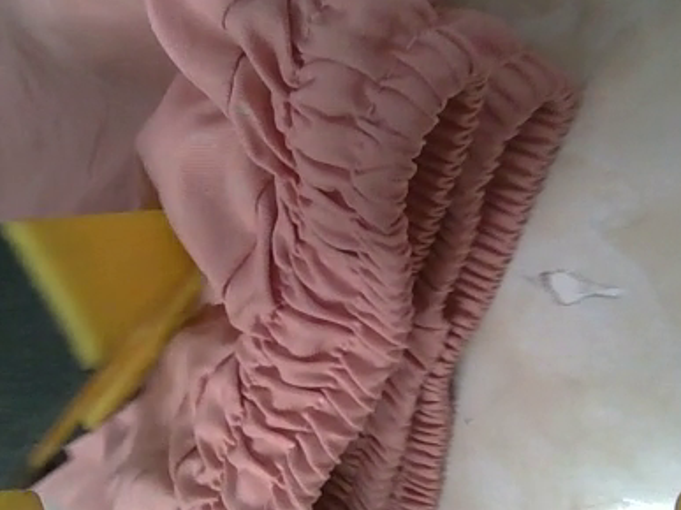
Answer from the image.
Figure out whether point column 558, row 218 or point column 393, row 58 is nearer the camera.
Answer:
Point column 393, row 58, I think.
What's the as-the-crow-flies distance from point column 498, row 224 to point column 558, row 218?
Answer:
About 0.5 inches.
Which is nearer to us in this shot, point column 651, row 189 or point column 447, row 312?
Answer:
Point column 651, row 189, by the look of it.
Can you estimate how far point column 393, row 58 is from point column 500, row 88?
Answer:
My estimate is 0.8 inches.
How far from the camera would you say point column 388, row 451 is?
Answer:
Maybe 6.1 inches.
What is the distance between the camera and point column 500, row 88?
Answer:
That's 4.7 inches.
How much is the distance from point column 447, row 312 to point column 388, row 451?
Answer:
That's roughly 1.4 inches.
